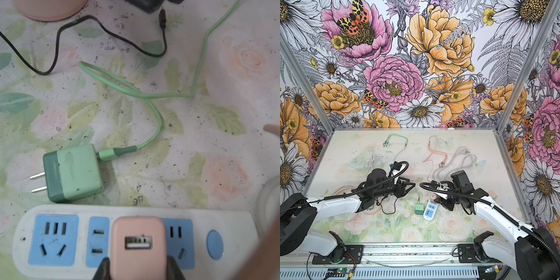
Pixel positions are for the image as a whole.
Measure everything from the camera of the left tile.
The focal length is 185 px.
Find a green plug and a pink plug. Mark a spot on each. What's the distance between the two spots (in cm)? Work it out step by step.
Green plug: pixel (74, 173), depth: about 15.8 cm
Pink plug: pixel (138, 245), depth: about 8.6 cm
Difference in the image plane: about 6.1 cm
Depth difference = 15.8 - 8.6 = 7.2 cm
Distance = sqrt(difference in the image plane^2 + depth difference^2) = sqrt(6.1^2 + 7.2^2) = 9.4 cm
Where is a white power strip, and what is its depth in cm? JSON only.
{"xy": [237, 238], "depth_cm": 14.7}
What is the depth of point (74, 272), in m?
0.136
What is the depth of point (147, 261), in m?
0.083
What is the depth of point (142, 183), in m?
0.184
